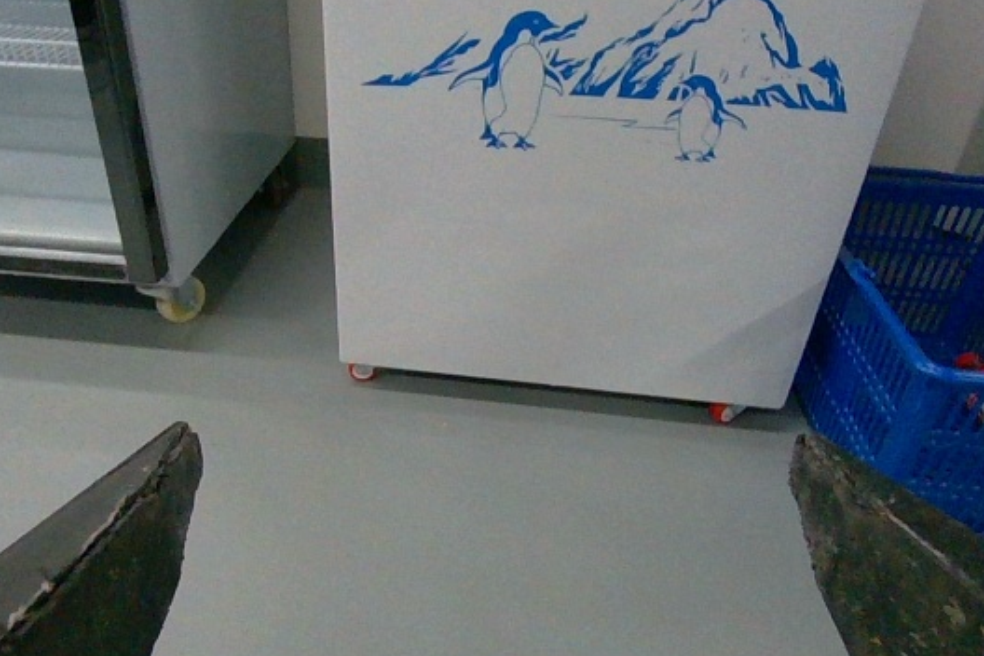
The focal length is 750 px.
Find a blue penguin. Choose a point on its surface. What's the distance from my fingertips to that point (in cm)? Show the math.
Where the fingertips would meet: pixel (493, 456), depth ~ 10.2 cm
Blue penguin: pixel (699, 116), depth ~ 66.1 cm
Ahead = object depth - fingertip depth = 66.1 - 10.2 = 55.9 cm
Right of the fingertips ~ 23.4 cm
Down from the fingertips ~ -18.5 cm
Total distance = sqrt(ahead**2 + right**2 + down**2) = sqrt(55.9**2 + 23.4**2 + (-18.5)**2) = 63.4 cm
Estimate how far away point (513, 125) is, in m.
0.699
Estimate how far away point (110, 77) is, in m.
0.724
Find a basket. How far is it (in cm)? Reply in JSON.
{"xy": [927, 280], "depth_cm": 93.3}
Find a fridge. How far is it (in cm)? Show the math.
Position in the image: (612, 60)
Edge pixels: (330, 124), (880, 124)
Size in the image = 880 - 330 = 550 px
Real size ~ 49.4 cm
Distance from the camera = focal length * real size / size in the image = 750 * 49.4 / 550 = 67.4 cm
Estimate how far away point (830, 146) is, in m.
0.655
